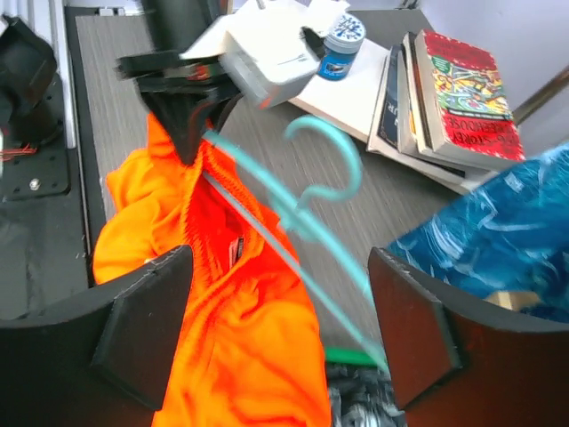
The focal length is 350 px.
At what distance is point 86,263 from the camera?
0.407 metres

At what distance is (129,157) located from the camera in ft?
1.456

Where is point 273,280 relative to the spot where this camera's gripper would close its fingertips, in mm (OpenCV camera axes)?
(-12, 61, 261)

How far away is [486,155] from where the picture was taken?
1.419ft

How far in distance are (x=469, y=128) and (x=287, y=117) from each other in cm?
26.7

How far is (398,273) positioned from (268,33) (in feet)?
0.477

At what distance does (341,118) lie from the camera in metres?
0.503

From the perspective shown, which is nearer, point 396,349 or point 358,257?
point 396,349

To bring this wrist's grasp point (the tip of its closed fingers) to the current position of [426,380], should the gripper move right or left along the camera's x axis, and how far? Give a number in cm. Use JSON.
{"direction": "right", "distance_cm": 3.9}

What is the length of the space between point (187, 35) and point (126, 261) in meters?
0.254

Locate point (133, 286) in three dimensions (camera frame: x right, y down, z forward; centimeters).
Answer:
(-4.2, 2.0, 9.6)

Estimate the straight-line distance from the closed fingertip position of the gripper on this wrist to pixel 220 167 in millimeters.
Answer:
202

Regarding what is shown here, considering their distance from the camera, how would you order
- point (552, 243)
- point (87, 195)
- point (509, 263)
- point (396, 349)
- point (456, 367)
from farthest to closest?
1. point (87, 195)
2. point (509, 263)
3. point (552, 243)
4. point (396, 349)
5. point (456, 367)

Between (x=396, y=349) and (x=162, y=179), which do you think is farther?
(x=162, y=179)

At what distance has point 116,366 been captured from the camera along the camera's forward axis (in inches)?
3.22

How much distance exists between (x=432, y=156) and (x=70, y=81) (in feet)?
1.706

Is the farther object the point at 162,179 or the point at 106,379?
the point at 162,179

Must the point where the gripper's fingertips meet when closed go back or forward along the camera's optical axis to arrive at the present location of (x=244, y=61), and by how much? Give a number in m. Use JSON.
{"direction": "forward", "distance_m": 0.046}

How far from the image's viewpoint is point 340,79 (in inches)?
21.13

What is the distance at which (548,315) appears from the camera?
0.413 metres

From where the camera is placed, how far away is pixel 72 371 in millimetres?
65

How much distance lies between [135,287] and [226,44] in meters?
0.155

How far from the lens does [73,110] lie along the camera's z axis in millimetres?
486

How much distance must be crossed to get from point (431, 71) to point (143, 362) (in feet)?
1.606

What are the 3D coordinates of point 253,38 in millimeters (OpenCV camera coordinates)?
(-17, -93, 186)

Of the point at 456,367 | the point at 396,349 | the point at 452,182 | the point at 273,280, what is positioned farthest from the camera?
the point at 452,182

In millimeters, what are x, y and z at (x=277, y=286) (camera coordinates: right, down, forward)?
(-10, 86, 414)
